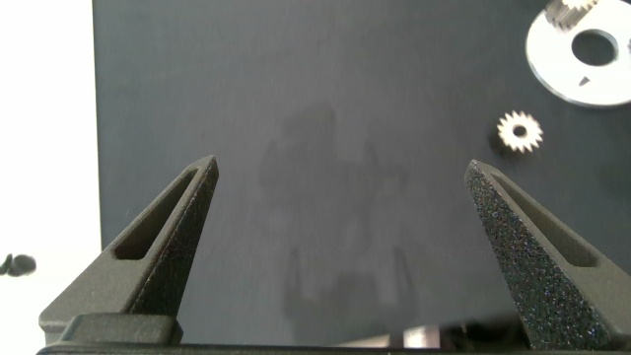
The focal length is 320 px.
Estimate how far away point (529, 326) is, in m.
0.09
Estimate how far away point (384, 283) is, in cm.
33.0
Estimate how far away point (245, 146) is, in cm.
37.8
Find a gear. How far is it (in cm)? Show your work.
Location: (520, 141)
Edges: (505, 117), (534, 147)
Size in the image = sqrt((534 - 505)^2 + (147 - 117)^2) = 42 px
Physical size: about 4.1 cm
Distance = focal length * physical size / size in the image = 320 * 4.1 / 42 = 31.2 cm
